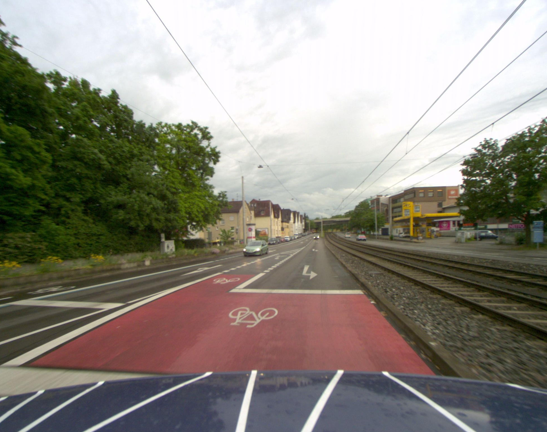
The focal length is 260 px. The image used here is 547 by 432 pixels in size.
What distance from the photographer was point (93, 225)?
17.4 metres

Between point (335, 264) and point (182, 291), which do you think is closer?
point (182, 291)

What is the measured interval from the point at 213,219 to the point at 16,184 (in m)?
21.7

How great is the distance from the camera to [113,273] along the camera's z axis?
12.5 meters

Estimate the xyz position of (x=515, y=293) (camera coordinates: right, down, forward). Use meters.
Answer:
(7.10, 2.32, 7.93)

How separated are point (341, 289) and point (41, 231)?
15209 mm

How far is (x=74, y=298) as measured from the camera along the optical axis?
7.31m

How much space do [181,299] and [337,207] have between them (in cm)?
3455

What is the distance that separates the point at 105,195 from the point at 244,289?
14.8 metres

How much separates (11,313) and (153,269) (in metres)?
9.08

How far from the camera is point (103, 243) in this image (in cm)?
1626

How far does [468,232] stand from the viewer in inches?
1971

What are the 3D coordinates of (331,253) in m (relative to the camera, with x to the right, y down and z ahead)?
(5.08, 3.45, 23.19)

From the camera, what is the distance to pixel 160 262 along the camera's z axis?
16.7 meters

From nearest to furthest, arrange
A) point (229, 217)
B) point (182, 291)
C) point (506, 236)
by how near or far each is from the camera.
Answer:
point (182, 291)
point (506, 236)
point (229, 217)

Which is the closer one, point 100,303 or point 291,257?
point 100,303

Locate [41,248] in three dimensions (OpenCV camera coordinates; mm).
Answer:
(-12077, 1670, 12231)

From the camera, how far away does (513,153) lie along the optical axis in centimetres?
2909

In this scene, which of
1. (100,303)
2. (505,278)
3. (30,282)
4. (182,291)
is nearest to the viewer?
(100,303)

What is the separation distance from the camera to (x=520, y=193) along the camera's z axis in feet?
88.5

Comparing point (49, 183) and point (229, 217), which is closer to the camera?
point (49, 183)

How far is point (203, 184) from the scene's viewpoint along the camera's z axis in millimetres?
29257

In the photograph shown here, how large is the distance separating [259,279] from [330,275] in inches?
117
